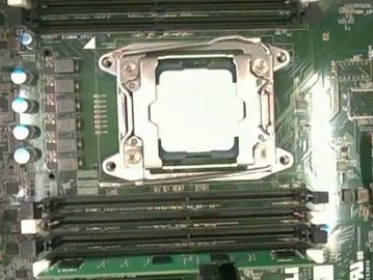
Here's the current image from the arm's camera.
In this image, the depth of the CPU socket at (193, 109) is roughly 21.6cm.
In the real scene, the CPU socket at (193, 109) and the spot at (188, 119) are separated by 0.6cm, point to point.
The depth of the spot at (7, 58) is 22.3cm.
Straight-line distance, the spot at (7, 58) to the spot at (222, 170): 13.1cm.
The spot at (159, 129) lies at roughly 21.7cm from the camera.
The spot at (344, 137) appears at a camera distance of 22.3cm.
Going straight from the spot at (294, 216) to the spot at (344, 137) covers 5.2cm.
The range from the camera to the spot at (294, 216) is 22.0cm.
